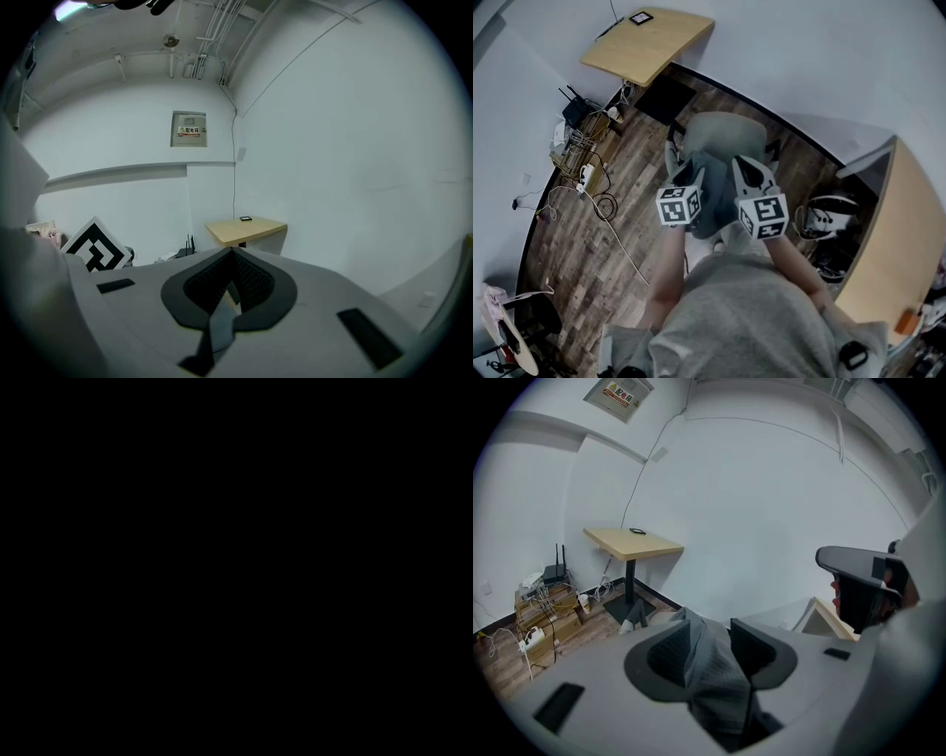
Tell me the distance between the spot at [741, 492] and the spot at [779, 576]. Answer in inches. ~28 in
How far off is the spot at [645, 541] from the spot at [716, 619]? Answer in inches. Approximately 36 in.
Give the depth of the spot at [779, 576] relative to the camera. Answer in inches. I'd estimate 31 in.
